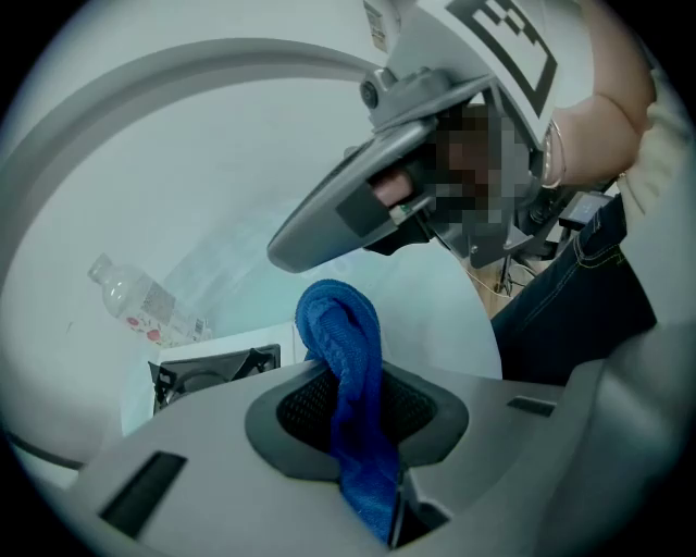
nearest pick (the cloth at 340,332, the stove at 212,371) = cloth
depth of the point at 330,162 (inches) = 39.4
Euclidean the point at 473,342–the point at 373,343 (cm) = 18.0
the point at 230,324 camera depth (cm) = 26.4
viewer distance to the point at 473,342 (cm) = 17.5
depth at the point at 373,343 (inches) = 3.3
